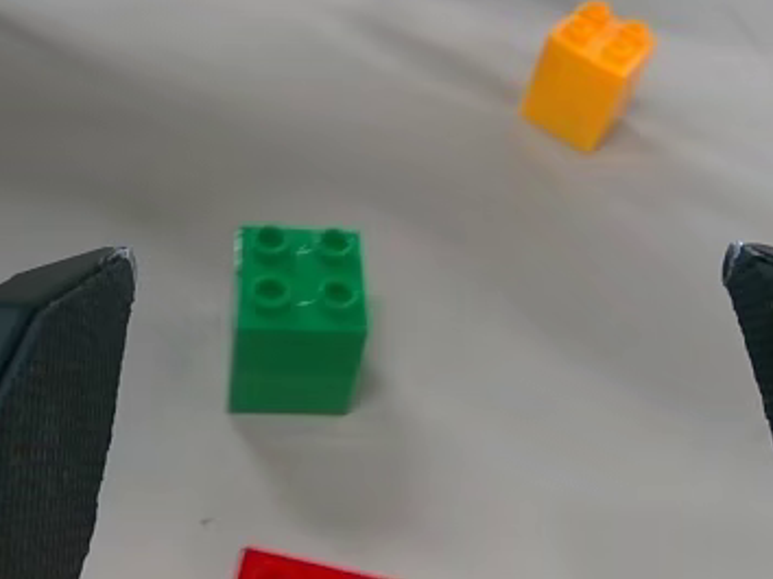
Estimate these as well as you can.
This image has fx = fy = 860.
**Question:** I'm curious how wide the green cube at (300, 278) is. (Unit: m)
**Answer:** About 0.030 meters.

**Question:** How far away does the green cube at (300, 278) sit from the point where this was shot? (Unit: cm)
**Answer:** Maybe 20.4 centimeters.

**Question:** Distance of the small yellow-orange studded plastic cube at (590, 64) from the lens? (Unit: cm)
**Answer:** Estimated at 28.5 centimeters.

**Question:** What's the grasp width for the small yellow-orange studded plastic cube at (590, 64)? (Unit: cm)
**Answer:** I'd say 3.1 centimeters.

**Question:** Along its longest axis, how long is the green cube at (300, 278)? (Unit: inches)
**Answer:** It's 1.8 inches long.

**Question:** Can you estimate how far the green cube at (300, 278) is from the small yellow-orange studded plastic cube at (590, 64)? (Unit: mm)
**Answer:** That's roughly 137 millimeters.

